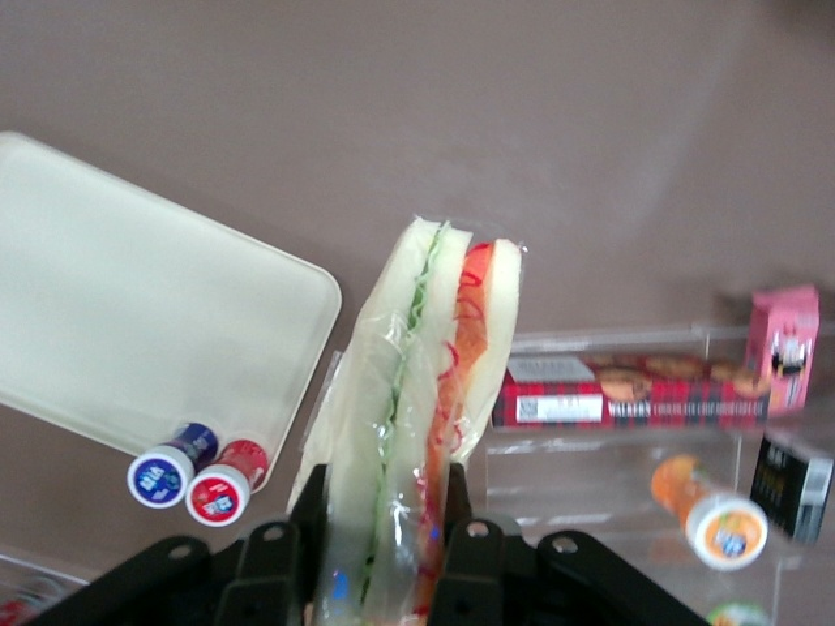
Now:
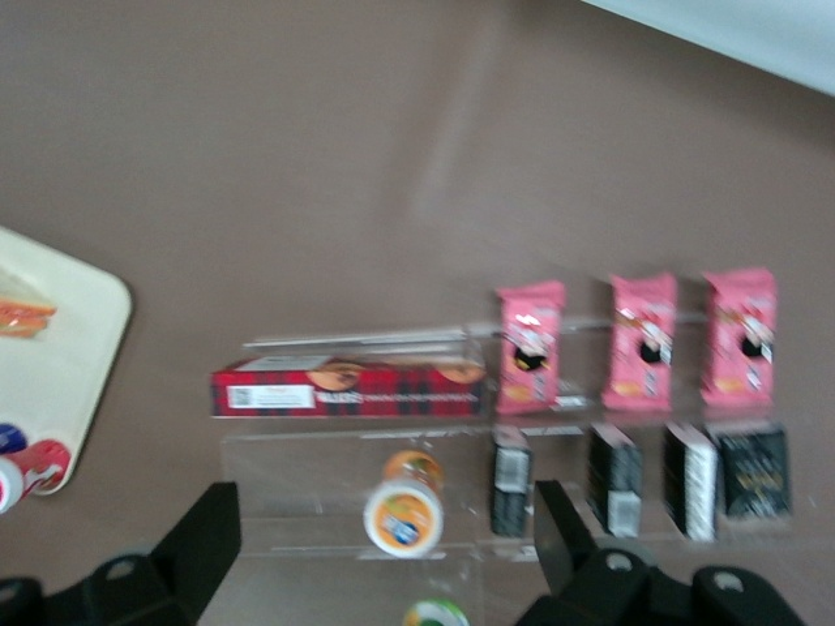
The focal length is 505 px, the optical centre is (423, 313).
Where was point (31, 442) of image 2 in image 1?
[223, 444]
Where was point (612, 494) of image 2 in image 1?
out of view
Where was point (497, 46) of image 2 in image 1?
[750, 39]
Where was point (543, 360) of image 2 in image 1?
[802, 366]
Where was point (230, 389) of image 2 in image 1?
[518, 400]
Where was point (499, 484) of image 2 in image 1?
[801, 494]
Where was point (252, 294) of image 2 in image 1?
hidden
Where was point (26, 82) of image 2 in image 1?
[222, 48]
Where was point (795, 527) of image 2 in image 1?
out of view
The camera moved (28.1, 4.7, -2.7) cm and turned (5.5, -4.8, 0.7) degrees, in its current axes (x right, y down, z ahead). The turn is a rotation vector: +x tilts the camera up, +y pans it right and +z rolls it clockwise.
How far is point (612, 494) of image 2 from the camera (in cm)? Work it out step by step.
Match in image 1: out of view, so can't triangulate
Depth by eye ≈ 38.0 cm
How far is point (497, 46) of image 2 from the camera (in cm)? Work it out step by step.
Match in image 1: (750, 39)
Lens distortion: small
Without the rotation = (750, 39) rotated by (-5.5, 4.8, -0.7) degrees = (793, 81)
Parallax in x = 793 - 497 = 296 px
Pixels from centre = 793 - 423 = 370 px
Depth = (focal length * move right - pixels from centre * move ahead) / parallax = (505 * 28.1 - 370 * (-2.7)) / 296 = (14190.5 - (-999)) / 296 = 15189.5 / 296 = 51.3 cm
